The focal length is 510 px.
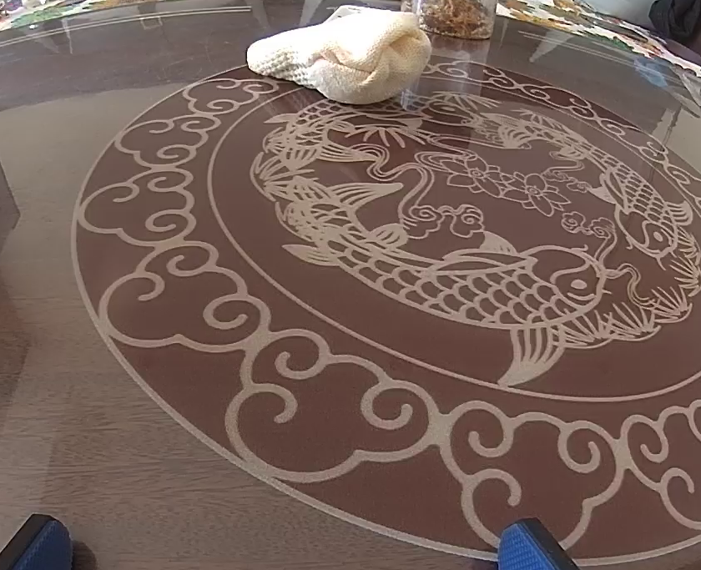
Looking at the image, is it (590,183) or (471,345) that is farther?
(590,183)

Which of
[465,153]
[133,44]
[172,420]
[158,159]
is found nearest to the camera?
[172,420]

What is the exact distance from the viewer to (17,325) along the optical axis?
14.2 centimetres

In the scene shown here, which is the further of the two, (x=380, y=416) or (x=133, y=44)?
(x=133, y=44)

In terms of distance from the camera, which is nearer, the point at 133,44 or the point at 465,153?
the point at 465,153

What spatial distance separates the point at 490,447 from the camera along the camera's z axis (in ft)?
0.427

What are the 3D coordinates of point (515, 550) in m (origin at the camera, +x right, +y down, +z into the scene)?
(0.038, 0.056, 0.098)

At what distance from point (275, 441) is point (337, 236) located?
0.274 feet

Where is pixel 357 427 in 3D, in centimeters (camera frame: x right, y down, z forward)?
(0.2, 3.7, 13.0)

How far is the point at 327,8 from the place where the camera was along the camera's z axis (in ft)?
1.394

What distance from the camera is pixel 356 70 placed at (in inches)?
9.30

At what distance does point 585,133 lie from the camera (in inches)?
11.27

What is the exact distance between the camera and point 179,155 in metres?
0.218

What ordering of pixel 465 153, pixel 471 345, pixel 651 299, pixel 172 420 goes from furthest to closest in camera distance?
pixel 465 153, pixel 651 299, pixel 471 345, pixel 172 420

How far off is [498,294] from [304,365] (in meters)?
0.074

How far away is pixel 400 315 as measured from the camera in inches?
6.30

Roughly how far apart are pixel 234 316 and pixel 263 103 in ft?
0.502

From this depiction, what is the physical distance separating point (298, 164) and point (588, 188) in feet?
0.468

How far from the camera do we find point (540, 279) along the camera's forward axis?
18.1 centimetres

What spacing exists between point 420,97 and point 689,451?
22.8 cm

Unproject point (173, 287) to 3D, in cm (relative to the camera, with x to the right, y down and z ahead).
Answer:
(-5.7, 0.0, 15.9)

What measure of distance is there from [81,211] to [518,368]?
0.172 metres

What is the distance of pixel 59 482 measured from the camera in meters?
0.108
